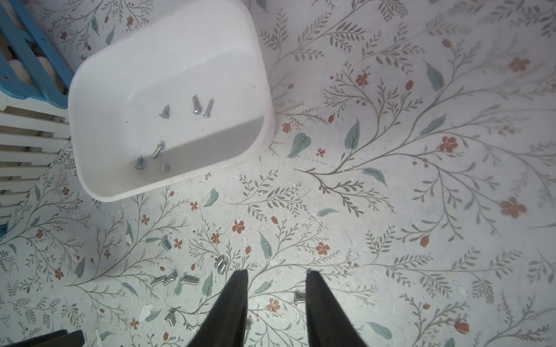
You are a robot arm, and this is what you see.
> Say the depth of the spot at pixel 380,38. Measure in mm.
220 mm
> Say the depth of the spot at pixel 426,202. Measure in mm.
209 mm
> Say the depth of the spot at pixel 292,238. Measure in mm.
240 mm
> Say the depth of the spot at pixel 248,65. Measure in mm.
252 mm
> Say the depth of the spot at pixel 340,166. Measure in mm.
229 mm
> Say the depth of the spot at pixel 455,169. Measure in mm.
203 mm
